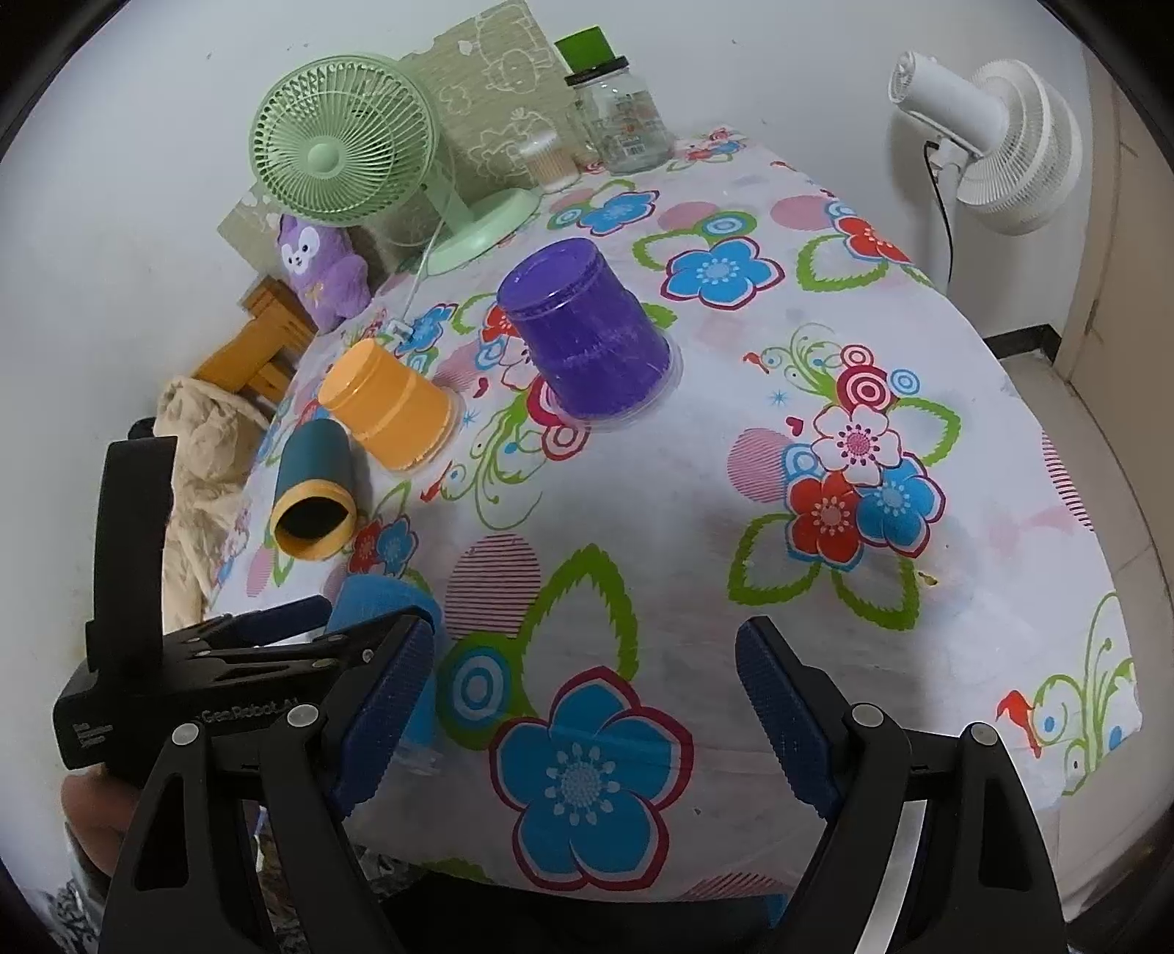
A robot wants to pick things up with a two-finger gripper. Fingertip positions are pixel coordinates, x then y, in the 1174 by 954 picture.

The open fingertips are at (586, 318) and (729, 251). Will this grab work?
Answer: No

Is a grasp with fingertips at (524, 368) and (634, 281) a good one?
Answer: Yes

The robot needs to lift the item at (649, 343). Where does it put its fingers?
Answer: [[509, 361], [647, 282]]

